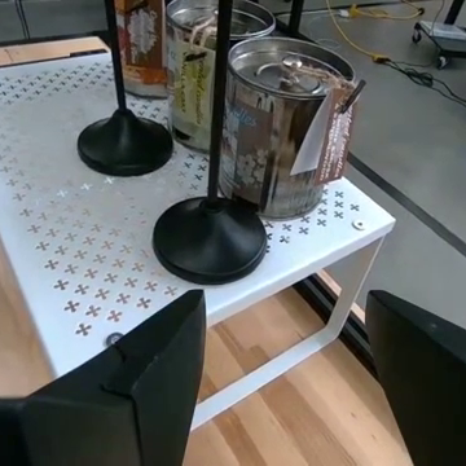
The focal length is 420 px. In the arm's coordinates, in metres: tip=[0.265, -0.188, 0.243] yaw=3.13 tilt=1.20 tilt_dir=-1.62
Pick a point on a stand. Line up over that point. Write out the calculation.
Stand: at (210, 233)
Where the gripper would land: below the picture
Offset right in the picture ≈ -0.028 m
Offset up in the picture ≈ 0.106 m
Picture right, in the arm's axes = (cos(yaw), sin(yaw)) = (cos(3.13), sin(3.13)) = (-1.000, 0.012)
Picture up, in the arm's axes = (-sin(yaw), cos(yaw)) = (-0.012, -1.000)
Move = offset right × picture right + offset up × picture up = -0.028 × (-1.000, 0.012) + 0.106 × (-0.012, -1.000) = (0.027, -0.106) m
Target = tip + move = (0.265, -0.188) + (0.027, -0.106) = (0.292, -0.294) m
Length of the move = √(0.027² + (-0.106)²) = 0.109 m
Lined up before moving (within 0.02 m)? 0.109 ≥ 0.02, so no
